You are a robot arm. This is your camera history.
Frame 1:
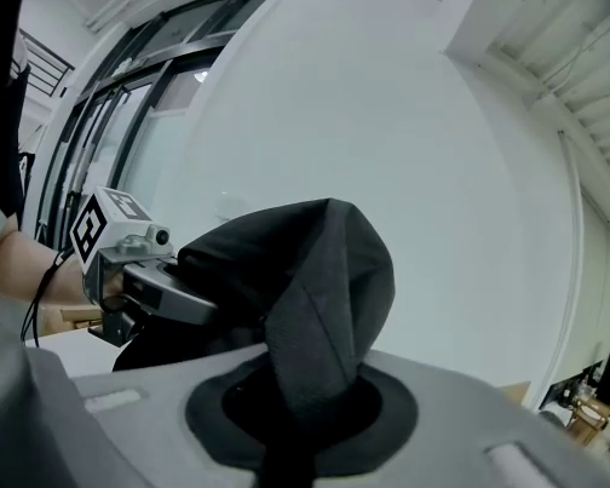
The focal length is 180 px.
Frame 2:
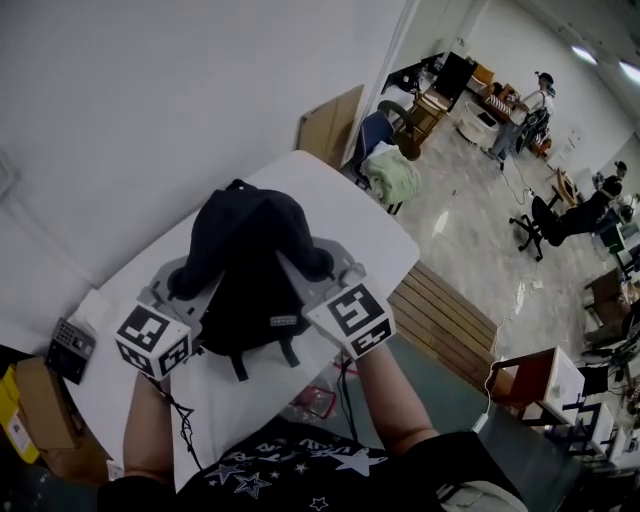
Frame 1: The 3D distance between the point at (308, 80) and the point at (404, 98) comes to 41 cm.
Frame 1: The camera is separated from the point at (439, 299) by 54 cm.
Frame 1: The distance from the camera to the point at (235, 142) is 64 cm.
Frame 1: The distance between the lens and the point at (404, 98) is 59 cm.
